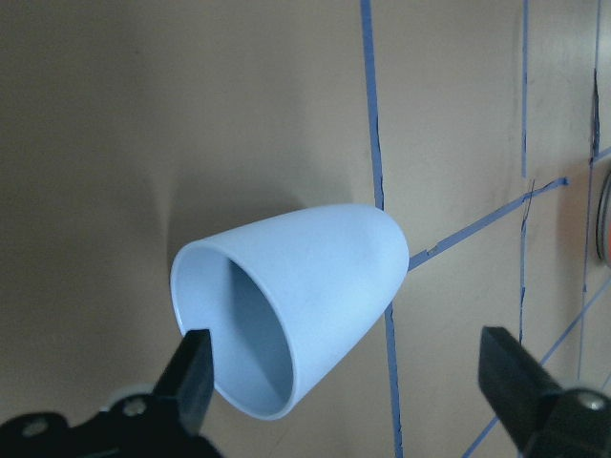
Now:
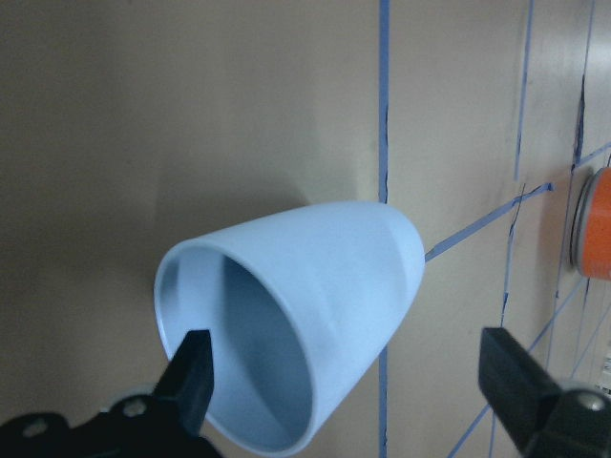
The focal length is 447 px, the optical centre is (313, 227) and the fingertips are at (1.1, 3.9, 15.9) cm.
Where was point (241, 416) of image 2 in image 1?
[245, 387]
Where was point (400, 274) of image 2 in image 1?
[377, 274]
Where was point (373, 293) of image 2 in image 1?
[352, 291]
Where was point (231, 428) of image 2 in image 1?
[237, 398]
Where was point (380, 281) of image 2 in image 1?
[358, 280]
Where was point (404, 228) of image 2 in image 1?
[387, 227]
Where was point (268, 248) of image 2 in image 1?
[261, 249]
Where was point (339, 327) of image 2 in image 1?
[320, 320]
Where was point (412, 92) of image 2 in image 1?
[403, 101]
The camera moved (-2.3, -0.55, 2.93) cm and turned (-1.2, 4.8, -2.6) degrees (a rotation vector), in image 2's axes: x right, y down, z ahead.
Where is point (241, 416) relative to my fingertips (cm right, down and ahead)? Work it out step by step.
In image 1: (245, 387)
Lens distortion: small
Without the rotation = (245, 387) rotated by (1.2, -4.8, 2.6) degrees = (200, 375)
Parallax in x = 200 − 241 = -41 px
Pixels from centre = 200 − 313 = -113 px
Depth = (focal length × move right − pixels from centre × move ahead) / parallax = (447 × (-2.3) − (-113) × 2.93) / (-41) = (-1028.1 − (-331.09)) / (-41) = -697.01 / (-41) = 17.0 cm
Right of the camera = (x − centre x) × depth / focal length = (241 − 313) × 17.0 / 447 = -2.7 cm
Down from the camera = (y − centre y) × depth / focal length = (416 − 227) × 17.0 / 447 = 7.2 cm
From the fingertips = (right, down, depth) − fingertips = (-2.7, 7.2, 17.0) − (1.1, 3.9, 15.9) = (-3.8, 3.3, 1.1) cm
Between the fingers? no
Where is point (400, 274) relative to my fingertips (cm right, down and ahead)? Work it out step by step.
In image 1: (377, 274)
Lens distortion: small
Without the rotation = (377, 274) rotated by (1.2, -4.8, 2.6) degrees = (337, 266)
Parallax in x = 337 − 400 = -63 px
Pixels from centre = 337 − 313 = 24 px
Depth = (focal length × move right − pixels from centre × move ahead) / parallax = (447 × (-2.3) − 24 × 2.93) / (-63) = (-1028.1 − 70.32) / (-63) = -1098.42 / (-63) = 17.4 cm
Right of the camera = (x − centre x) × depth / focal length = (400 − 313) × 17.4 / 447 = 3.4 cm
Down from the camera = (y − centre y) × depth / focal length = (274 − 227) × 17.4 / 447 = 1.8 cm
From the fingertips = (right, down, depth) − fingertips = (3.4, 1.8, 17.4) − (1.1, 3.9, 15.9) = (2.3, -2.1, 1.5) cm
Between the fingers? no
